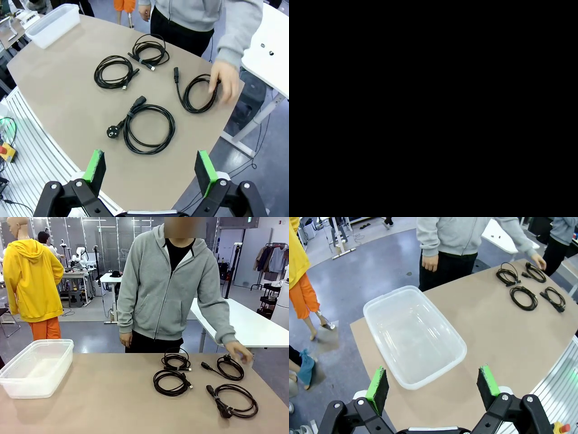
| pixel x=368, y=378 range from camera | 1.4 m |
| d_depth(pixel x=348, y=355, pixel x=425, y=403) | 1.0 m |
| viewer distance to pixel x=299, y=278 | 1.0 m |
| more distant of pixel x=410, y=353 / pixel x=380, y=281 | Pixel x=380, y=281 |
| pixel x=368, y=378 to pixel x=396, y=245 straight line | 2.3 m |
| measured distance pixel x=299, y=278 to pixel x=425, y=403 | 1.4 m |
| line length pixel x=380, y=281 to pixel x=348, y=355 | 1.1 m |
